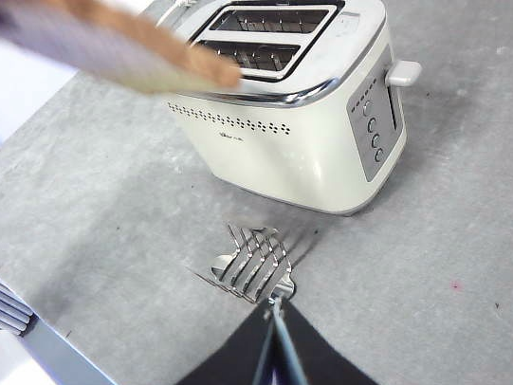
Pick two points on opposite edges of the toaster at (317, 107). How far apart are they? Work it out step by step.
Actual size ≈ 24.5 cm
Opposite edges: (168, 107), (401, 107)
Size in pixels = 401 - 168 = 233 px
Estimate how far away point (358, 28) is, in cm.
36.4
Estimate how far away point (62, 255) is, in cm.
61.4
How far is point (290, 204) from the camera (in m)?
0.518
